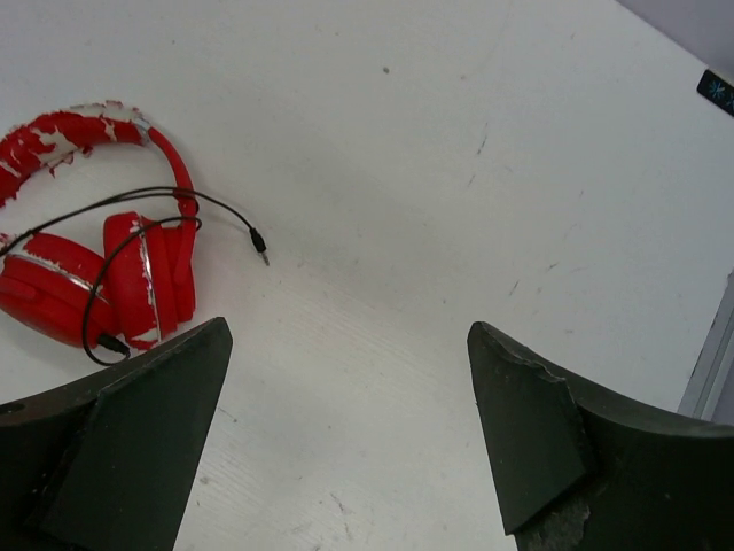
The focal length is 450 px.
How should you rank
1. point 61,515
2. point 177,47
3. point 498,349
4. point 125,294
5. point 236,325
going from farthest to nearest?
point 177,47 → point 236,325 → point 125,294 → point 498,349 → point 61,515

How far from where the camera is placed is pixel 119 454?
8.4cm

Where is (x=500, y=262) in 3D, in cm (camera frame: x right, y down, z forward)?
(11.8, -1.8, 39.7)

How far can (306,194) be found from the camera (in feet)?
1.246

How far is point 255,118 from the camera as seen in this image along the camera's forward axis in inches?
15.06

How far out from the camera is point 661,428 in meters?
0.066

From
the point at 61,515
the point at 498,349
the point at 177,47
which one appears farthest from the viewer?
the point at 177,47

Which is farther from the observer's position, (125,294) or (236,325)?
(236,325)

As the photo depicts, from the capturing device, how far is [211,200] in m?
0.365

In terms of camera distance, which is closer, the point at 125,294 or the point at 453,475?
the point at 125,294

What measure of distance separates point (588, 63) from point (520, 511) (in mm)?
471

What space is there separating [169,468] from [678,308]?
18.19 inches

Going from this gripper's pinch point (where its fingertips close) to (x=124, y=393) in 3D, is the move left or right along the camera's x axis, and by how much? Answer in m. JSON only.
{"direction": "left", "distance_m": 0.041}

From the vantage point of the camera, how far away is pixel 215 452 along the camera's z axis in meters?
0.339

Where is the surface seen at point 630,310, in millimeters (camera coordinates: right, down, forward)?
(242, 26, 410)

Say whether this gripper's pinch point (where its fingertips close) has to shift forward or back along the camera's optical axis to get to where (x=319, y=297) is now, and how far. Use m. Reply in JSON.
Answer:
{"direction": "forward", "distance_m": 0.219}

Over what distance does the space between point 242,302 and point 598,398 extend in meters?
0.308

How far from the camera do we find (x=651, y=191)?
0.433 m

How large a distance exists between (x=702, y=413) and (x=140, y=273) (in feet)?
1.618

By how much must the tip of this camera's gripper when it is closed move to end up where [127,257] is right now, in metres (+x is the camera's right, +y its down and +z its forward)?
(-0.143, -0.032, 0.128)

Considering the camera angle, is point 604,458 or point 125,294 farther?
point 125,294

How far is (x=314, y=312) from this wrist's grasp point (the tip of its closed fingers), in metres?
0.220

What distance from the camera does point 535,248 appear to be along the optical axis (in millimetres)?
404

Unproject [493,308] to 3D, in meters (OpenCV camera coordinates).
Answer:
(0.110, 0.022, 0.390)

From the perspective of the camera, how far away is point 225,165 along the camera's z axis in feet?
1.223

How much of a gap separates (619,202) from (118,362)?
1.503ft

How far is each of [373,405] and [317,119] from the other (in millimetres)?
247
